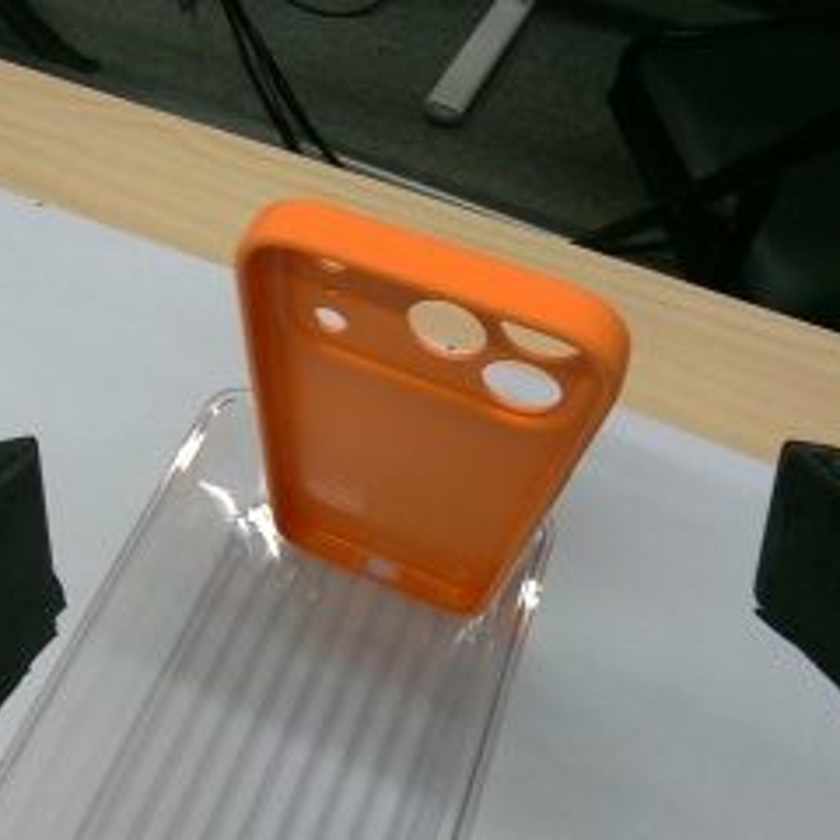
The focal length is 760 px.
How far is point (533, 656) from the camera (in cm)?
25.3
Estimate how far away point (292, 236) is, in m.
0.14
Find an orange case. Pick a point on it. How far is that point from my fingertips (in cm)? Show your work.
Where the fingertips would meet: at (394, 463), depth ≈ 11.2 cm
Orange case: at (425, 439), depth ≈ 18.6 cm
Ahead = object depth − fingertip depth = 18.6 − 11.2 = 7.4 cm
Right of the fingertips ≈ 1.3 cm
Down from the fingertips ≈ -0.2 cm
Straight-line distance = √(ahead² + right² + down²) = √(7.4² + 1.3² + (-0.2)²) = 7.5 cm
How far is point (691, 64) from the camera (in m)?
0.76
